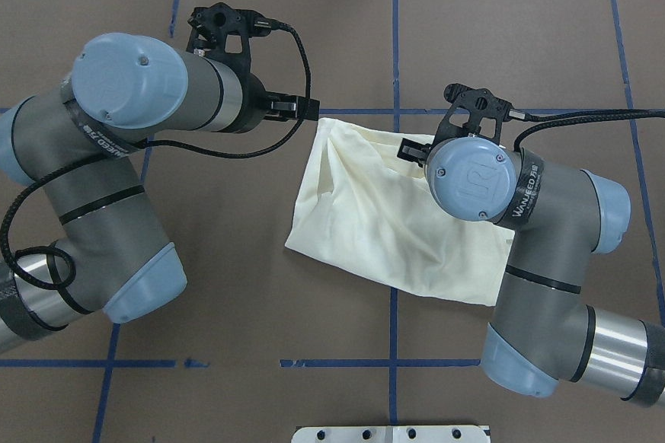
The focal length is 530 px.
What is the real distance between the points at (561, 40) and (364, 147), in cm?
41.7
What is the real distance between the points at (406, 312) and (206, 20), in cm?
47.7
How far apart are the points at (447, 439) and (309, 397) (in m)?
0.196
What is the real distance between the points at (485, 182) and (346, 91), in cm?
48.9
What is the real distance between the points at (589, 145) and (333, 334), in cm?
50.9
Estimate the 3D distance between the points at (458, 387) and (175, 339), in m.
0.410
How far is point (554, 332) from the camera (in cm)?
49.5
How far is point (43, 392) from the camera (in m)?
0.736
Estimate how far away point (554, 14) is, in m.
0.976
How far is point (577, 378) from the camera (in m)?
0.500
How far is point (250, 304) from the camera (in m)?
0.787
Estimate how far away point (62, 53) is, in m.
0.934
